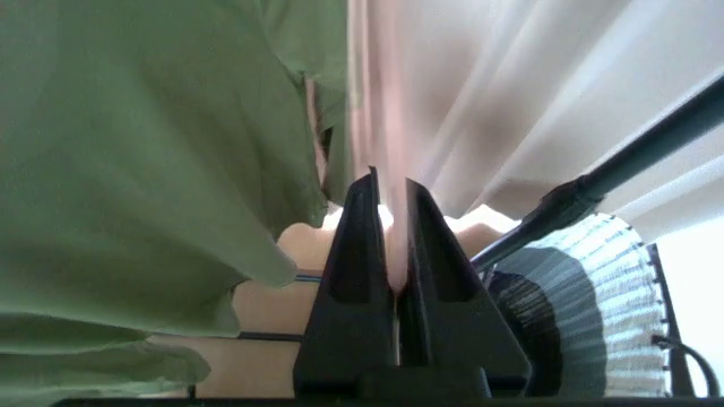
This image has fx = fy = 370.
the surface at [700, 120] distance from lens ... 21cm.
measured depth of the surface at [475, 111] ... 70cm.
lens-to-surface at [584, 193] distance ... 30cm.
